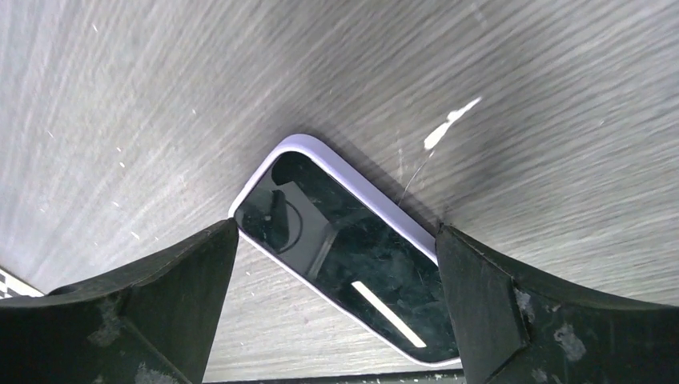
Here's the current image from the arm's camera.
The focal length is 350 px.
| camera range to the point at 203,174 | 18.8cm. |
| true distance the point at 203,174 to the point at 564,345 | 17.4cm. |
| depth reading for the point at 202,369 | 11.8cm. |
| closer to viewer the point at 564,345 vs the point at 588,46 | The point at 564,345. |
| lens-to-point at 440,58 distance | 11.4cm. |
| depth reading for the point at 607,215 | 12.7cm. |
